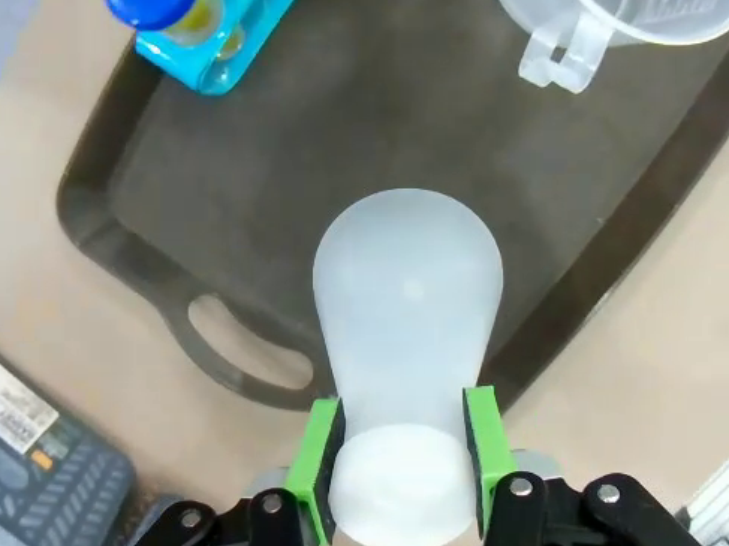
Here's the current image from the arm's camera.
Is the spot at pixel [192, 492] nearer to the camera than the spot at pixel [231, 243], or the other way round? The spot at pixel [231, 243].
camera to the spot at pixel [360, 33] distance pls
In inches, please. 10.5 in.
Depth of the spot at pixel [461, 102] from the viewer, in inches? 10.8 in.
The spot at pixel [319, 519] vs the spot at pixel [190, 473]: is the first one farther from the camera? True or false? False.
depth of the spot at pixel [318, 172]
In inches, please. 11.5 in.
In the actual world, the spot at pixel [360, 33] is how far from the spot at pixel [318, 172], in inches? 3.1 in.
